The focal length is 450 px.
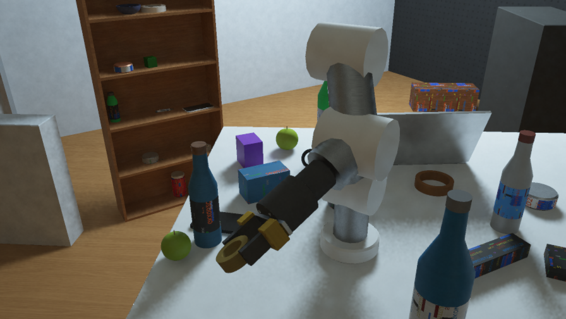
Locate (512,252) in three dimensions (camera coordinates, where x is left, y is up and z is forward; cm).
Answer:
(-45.6, -18.4, 89.2)

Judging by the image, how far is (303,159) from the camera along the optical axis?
1.237m

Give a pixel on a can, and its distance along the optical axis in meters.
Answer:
(541, 197), 1.071 meters

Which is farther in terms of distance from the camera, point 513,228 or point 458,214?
point 513,228

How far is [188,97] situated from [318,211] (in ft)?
5.118

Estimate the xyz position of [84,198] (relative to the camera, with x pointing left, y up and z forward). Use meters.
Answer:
(1.135, -0.223, 2.578)

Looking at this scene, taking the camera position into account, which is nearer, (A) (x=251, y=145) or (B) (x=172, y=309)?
(B) (x=172, y=309)

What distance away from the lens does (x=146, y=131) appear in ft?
7.862

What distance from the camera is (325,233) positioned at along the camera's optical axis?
94.7 cm

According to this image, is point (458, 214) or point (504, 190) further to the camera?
point (504, 190)

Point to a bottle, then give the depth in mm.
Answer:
(204, 200), 910 mm

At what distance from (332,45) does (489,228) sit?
607 millimetres

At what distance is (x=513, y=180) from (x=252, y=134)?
2.267 ft

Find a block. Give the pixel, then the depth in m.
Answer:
(249, 150), 1.260 m

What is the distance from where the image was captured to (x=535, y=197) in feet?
3.523

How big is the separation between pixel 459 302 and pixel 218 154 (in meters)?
0.912

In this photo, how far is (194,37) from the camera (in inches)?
92.30

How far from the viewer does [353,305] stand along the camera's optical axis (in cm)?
81.1

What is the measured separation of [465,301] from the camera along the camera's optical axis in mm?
607

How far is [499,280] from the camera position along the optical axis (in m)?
0.865
